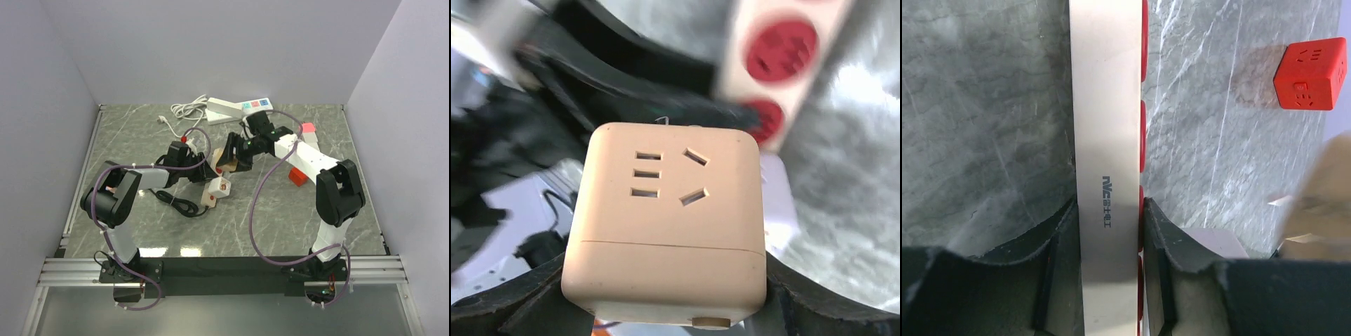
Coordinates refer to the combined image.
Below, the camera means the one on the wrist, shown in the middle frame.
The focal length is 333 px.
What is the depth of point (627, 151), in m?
0.105
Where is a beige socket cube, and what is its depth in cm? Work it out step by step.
Position in the image: (666, 223)
Opposite edges: (574, 217), (763, 233)
Span in the image = sqrt((763 - 574)**2 + (233 - 217)**2) = 190 px
Real span ~ 5.4 cm
Distance = focal length * real span / span in the image = 333 * 5.4 / 190 = 9.5 cm
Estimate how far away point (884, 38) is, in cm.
16.5
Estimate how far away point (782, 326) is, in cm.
7.9
